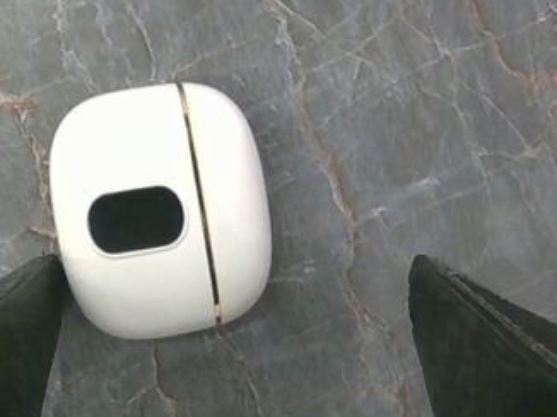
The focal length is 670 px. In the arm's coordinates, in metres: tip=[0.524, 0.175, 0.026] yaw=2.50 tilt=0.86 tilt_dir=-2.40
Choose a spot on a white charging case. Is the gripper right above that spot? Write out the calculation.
White charging case: at (156, 180)
Spot straight below the gripper: (234, 282)
Error right in the picture ≈ -0.017 m
Error up in the picture ≈ 0.023 m
Picture right, in the arm's axes = (cos(yaw), sin(yaw)) = (cos(2.50), sin(2.50)) = (-0.801, 0.598)
Picture up, in the arm's axes = (-sin(yaw), cos(yaw)) = (-0.598, -0.801)
Move = error right * picture right + error up * picture up = -0.017 * (-0.801, 0.598) + 0.023 * (-0.598, -0.801) = (0.000, -0.029) m
New position = tip + move = (0.524, 0.175) + (0.000, -0.029) = (0.524, 0.146) m
Distance to move = sqrt(0.000^2 + (-0.029)^2) = 0.029 m
Lined up (within 0.02 m)? 0.029 >= 0.02, so no
